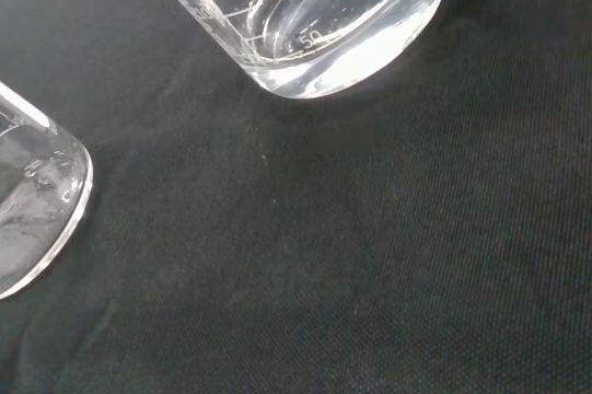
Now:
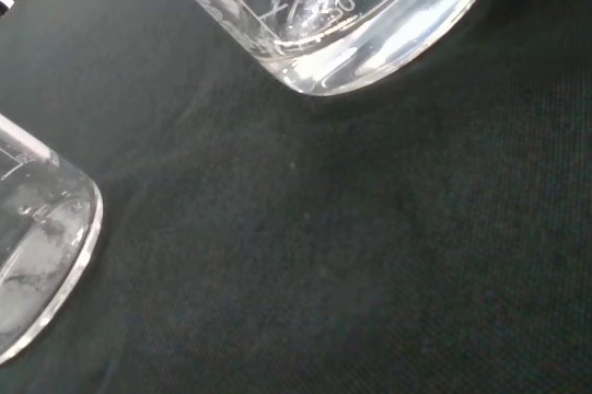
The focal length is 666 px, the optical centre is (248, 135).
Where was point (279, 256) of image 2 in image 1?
[251, 231]
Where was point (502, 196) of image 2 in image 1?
[419, 205]
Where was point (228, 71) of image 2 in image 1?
[206, 57]
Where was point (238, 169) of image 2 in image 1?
[216, 152]
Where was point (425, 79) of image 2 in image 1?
[372, 99]
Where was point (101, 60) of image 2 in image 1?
[79, 19]
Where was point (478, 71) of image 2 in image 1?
[412, 101]
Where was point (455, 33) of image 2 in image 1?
[400, 61]
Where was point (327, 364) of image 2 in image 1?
[286, 317]
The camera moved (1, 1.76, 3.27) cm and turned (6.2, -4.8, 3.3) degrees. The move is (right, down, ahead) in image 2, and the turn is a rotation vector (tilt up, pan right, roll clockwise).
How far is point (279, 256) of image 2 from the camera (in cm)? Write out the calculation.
Match in image 1: (251, 231)
Lens distortion: small
With the camera's turn undone = (251, 231) rotated by (-6.2, 4.8, -3.3) degrees = (315, 305)
Shift in y = 305 − 256 = 49 px
Pixels from centre = 305 − 135 = 170 px
Depth = (focal length × move down − pixels from centre × move ahead) ÷ shift = (666 × 1.76 − 170 × 3.27) ÷ 49 = (1172.16 − 555.9) ÷ 49 = 616.26 ÷ 49 = 12.6 cm
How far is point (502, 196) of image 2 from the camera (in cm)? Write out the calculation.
Match in image 1: (419, 205)
Lens distortion: small
With the camera's turn undone = (419, 205) rotated by (-6.2, 4.8, -3.3) degrees = (490, 270)
Shift in y = 270 − 196 = 74 px
Pixels from centre = 270 − 135 = 135 px
Depth = (focal length × move down − pixels from centre × move ahead) ÷ shift = (666 × 1.76 − 135 × 3.27) ÷ 74 = (1172.16 − 441.45) ÷ 74 = 730.71 ÷ 74 = 9.9 cm
